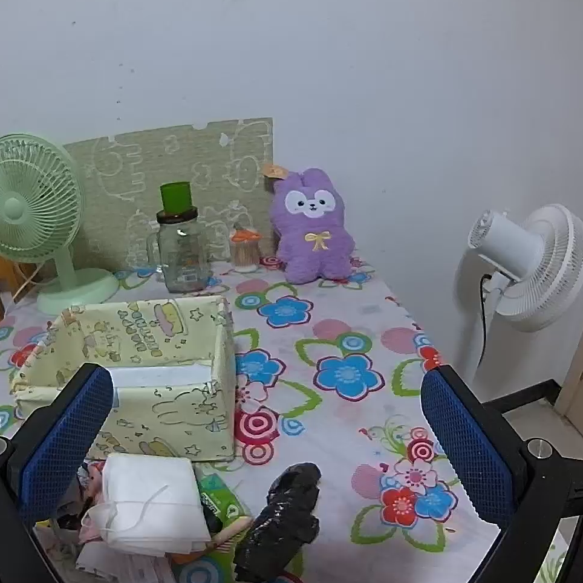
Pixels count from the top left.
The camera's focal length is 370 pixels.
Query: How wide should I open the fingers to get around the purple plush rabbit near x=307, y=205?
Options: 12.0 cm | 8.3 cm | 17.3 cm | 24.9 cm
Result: 12.0 cm
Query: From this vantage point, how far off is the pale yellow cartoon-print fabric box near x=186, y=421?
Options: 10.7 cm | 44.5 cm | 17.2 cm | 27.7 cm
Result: 27.7 cm
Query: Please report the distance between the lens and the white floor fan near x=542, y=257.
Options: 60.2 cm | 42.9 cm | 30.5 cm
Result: 60.2 cm
